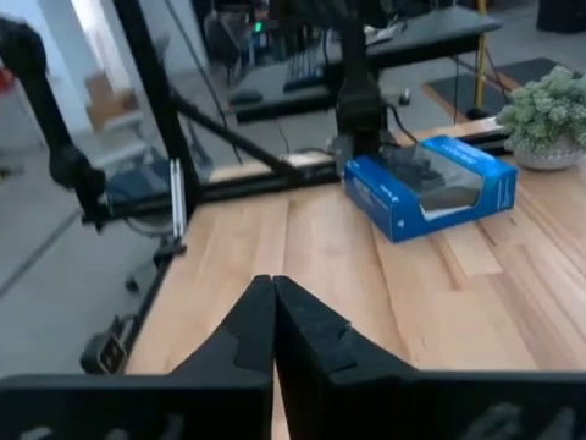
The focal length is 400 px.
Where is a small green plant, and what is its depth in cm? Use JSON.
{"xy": [567, 105], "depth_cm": 55.0}
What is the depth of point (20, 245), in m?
3.15
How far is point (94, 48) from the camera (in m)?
4.98
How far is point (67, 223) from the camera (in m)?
3.29
